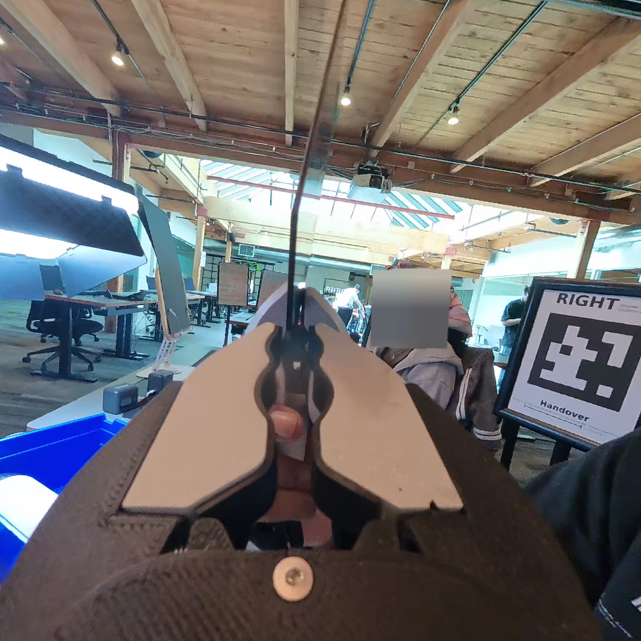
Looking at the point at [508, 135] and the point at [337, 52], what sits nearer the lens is the point at [337, 52].
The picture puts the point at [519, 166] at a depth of five hundred thirty-seven centimetres.
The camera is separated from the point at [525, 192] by five hundred forty-six centimetres.
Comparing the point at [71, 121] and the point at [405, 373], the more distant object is the point at [71, 121].
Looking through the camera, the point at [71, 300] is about two hundred seventy-five centimetres away.
